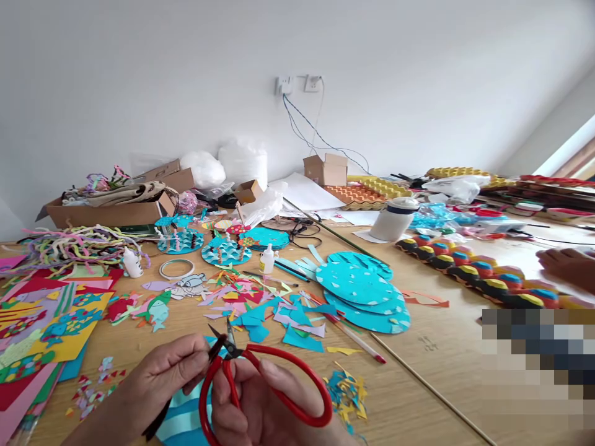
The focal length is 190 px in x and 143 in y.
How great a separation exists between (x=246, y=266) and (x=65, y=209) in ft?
1.868

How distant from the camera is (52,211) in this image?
0.349m

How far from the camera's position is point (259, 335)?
344mm

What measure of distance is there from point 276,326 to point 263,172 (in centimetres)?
89.9

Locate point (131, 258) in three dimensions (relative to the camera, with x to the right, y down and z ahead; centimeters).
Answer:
(-37.0, 11.3, 35.2)

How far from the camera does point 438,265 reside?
2.212ft

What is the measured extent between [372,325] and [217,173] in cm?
87.4

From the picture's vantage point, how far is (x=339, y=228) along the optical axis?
825mm

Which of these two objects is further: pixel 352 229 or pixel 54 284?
pixel 352 229

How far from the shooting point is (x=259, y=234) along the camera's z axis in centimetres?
64.7

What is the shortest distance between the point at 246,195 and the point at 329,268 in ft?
1.699

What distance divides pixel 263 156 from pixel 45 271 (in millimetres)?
1015

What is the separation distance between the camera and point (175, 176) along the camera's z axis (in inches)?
28.87

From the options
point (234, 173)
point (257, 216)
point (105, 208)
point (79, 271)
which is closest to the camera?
point (79, 271)

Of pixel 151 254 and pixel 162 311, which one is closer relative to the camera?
pixel 162 311

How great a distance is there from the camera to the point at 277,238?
63.4cm

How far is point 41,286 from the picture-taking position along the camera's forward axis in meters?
0.267

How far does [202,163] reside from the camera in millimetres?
837

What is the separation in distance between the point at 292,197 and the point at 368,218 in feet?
1.247

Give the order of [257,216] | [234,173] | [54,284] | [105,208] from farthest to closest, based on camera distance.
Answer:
[234,173], [257,216], [105,208], [54,284]

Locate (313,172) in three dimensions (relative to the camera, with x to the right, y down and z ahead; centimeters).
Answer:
(8.0, -37.8, 120.1)

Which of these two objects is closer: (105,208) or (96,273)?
(96,273)

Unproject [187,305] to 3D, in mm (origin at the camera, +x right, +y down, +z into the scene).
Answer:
(-218, 230, 354)
